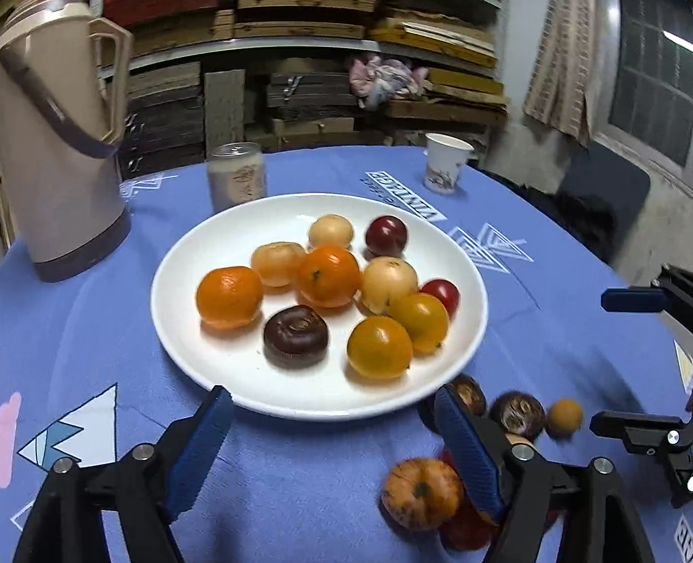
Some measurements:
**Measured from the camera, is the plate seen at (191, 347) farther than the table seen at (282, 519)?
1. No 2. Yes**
2

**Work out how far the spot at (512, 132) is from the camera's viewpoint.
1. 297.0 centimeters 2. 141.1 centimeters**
2

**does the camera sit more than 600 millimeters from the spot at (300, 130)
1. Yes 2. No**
1

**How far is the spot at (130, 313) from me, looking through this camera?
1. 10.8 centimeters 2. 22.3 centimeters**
2

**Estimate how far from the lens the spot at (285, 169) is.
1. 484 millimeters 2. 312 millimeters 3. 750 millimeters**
1

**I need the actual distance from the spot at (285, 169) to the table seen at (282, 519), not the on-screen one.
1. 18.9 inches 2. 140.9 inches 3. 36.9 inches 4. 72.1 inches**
1

